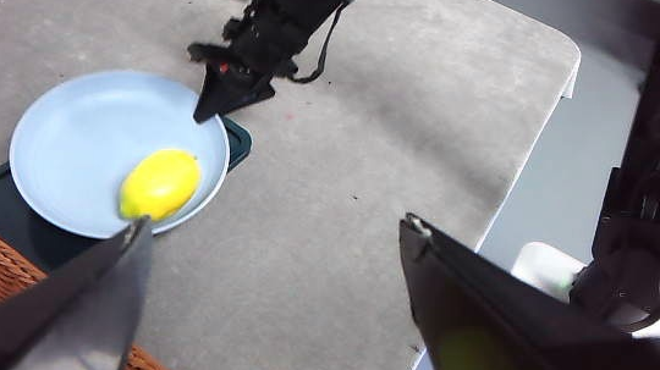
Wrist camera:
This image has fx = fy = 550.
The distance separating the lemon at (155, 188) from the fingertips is 38.9 cm.
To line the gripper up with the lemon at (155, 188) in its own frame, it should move 11.1 cm left and 16.2 cm down.
